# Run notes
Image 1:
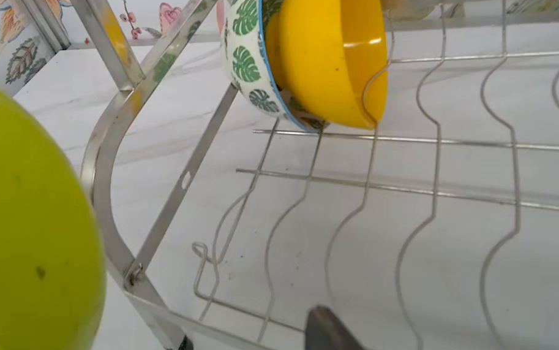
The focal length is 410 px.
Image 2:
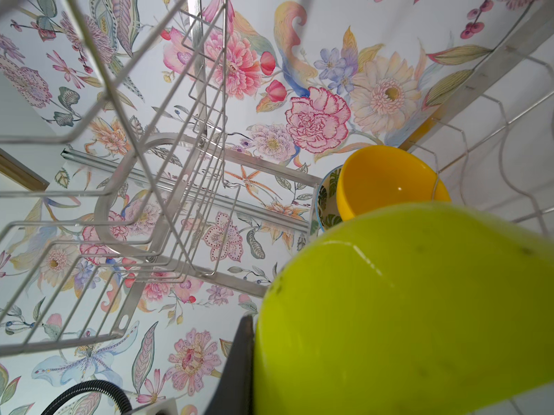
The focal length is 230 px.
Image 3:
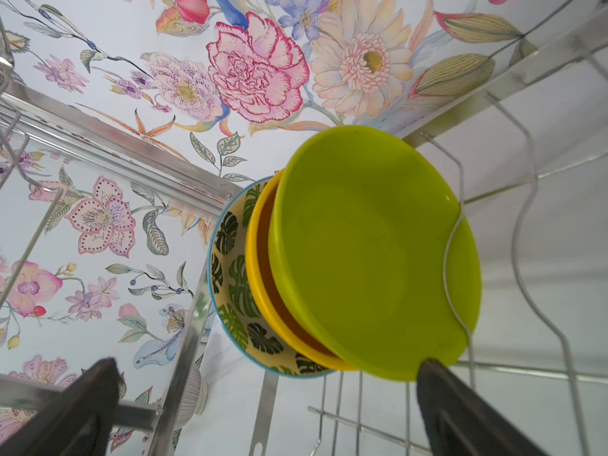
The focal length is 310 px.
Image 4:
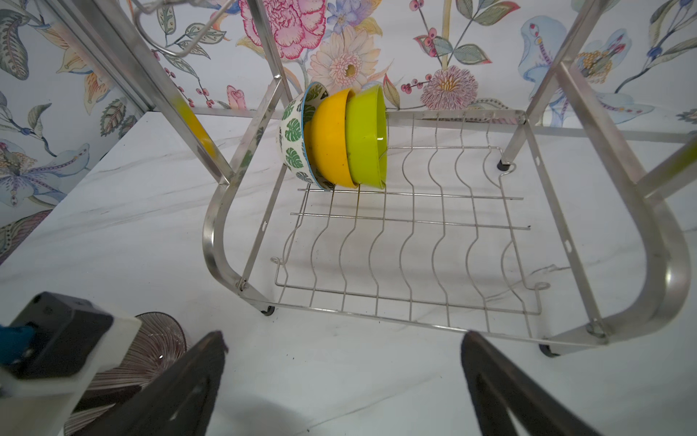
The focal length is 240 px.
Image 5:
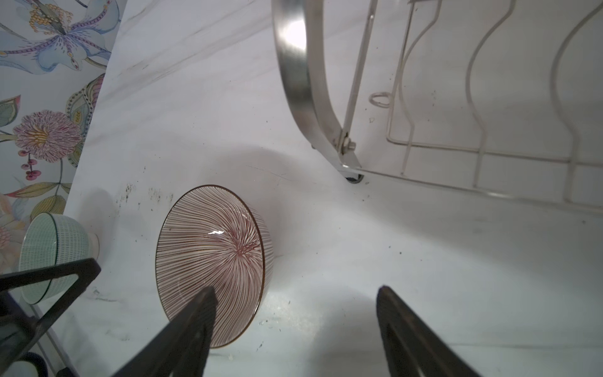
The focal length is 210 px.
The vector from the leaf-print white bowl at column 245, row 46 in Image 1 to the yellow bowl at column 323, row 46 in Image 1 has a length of 2 inches.
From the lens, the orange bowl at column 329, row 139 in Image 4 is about 10 inches away.
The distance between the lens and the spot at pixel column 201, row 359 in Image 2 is 27 inches.
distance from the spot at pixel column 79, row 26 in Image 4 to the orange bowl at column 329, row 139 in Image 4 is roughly 25 inches
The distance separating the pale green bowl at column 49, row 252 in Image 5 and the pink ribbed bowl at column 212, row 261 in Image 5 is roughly 9 inches.
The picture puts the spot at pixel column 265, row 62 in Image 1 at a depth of 9 inches.
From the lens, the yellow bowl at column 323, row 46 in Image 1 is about 9 inches away.
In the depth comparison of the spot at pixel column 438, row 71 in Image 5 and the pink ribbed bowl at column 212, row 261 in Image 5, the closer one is the spot at pixel column 438, row 71 in Image 5.
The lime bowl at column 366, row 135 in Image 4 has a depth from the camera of 10 inches.
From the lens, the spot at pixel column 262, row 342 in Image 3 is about 7 inches away.
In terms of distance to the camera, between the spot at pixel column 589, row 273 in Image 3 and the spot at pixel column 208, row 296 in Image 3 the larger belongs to the spot at pixel column 208, row 296 in Image 3.
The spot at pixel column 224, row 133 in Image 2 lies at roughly 21 inches from the camera.
